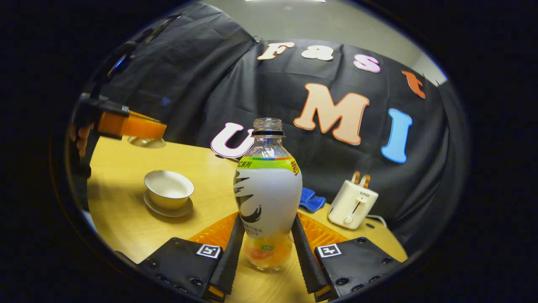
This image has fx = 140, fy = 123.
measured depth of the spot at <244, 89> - 0.739 metres
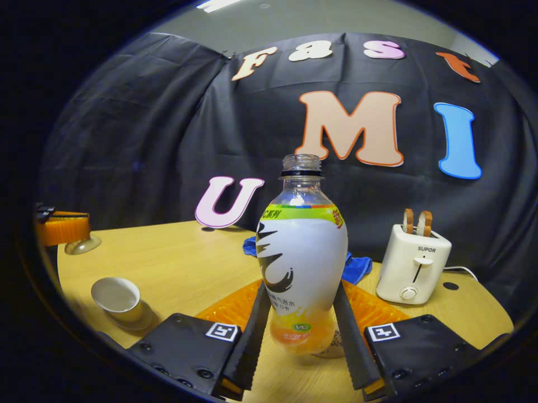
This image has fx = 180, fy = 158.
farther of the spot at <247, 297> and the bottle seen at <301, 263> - the spot at <247, 297>
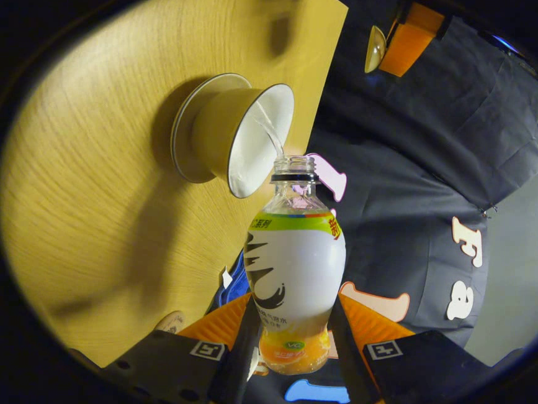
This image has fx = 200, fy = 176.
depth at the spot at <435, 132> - 0.637 metres
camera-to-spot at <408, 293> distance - 0.504 metres
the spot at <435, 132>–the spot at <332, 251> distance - 1.018 metres
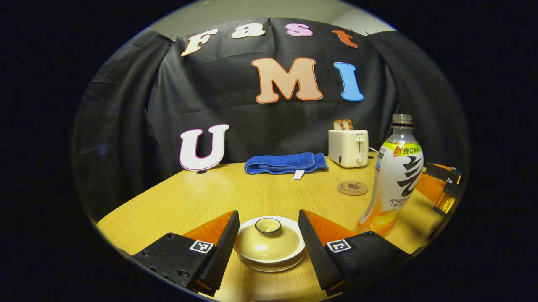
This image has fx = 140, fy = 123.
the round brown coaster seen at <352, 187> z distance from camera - 0.287 metres
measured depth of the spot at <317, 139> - 0.662 metres
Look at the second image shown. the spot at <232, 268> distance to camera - 0.378 metres
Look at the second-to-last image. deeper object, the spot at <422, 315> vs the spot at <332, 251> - the spot at <422, 315>
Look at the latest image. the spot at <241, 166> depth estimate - 0.634 metres
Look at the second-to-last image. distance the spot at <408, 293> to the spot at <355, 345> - 0.702 metres
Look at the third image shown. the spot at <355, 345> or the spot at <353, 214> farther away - the spot at <353, 214>
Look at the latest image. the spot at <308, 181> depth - 0.384 metres
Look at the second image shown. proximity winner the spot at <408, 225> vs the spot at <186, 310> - the spot at <186, 310>
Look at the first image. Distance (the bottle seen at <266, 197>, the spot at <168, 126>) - 1.111 metres
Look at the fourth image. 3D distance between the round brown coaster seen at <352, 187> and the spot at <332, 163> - 0.264 metres
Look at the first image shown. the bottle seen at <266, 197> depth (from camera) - 0.076 metres
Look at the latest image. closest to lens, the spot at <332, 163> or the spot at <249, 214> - the spot at <249, 214>
